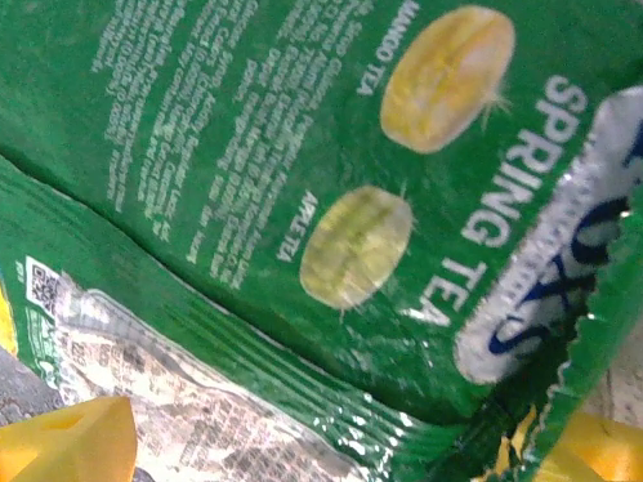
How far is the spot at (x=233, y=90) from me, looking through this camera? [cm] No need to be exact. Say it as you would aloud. Six centimetres.
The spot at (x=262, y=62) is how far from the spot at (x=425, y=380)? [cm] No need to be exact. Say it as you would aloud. Five centimetres.
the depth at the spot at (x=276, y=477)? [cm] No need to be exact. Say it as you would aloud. Nine centimetres.
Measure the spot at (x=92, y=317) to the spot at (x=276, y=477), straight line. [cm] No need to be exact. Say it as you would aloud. Four centimetres.
